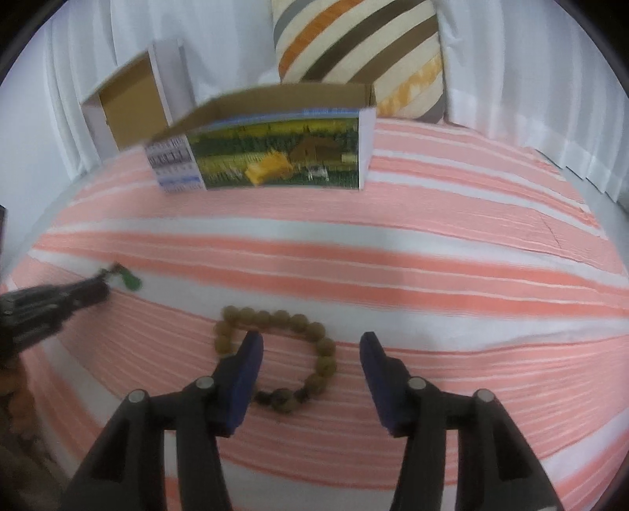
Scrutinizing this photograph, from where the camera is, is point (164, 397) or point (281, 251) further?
point (281, 251)

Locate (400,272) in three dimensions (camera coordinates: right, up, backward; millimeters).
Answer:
(66, -1, -166)

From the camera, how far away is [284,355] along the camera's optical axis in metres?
0.134

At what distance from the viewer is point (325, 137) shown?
7.80 inches

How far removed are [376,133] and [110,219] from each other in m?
0.472

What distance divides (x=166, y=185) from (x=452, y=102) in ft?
1.983

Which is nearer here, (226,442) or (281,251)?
(226,442)

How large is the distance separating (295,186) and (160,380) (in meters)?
0.222

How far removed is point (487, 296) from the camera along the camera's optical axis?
14.3cm

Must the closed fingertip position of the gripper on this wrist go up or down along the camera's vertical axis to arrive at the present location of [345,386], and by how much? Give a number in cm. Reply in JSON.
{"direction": "down", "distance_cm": 2.5}

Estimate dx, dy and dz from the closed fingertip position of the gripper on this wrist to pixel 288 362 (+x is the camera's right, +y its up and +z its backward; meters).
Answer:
(-0.013, -0.015, -0.001)

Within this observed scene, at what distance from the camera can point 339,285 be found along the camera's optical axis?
16.3 cm

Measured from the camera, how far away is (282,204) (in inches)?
9.14

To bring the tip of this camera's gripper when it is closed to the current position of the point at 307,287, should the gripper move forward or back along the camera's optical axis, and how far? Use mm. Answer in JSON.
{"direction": "forward", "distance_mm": 36}

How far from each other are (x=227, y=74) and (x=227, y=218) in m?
0.508

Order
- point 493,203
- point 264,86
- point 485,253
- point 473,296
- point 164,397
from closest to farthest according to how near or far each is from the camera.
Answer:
1. point 164,397
2. point 473,296
3. point 485,253
4. point 493,203
5. point 264,86

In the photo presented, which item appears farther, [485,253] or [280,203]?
[280,203]

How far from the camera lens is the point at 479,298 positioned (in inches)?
5.62

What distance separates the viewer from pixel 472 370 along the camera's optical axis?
0.366 ft

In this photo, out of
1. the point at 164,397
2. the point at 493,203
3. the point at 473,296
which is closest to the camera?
the point at 164,397

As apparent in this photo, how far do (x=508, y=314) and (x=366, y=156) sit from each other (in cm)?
19.7

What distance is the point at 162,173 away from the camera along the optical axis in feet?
0.859

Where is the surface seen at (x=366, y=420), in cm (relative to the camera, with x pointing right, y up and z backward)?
(2.9, -7.6, -10.5)

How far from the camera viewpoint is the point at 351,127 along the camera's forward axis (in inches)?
7.30

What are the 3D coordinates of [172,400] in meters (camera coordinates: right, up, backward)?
(-0.049, -0.046, -0.067)

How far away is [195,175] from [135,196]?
160mm

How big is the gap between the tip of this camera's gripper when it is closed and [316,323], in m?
0.016
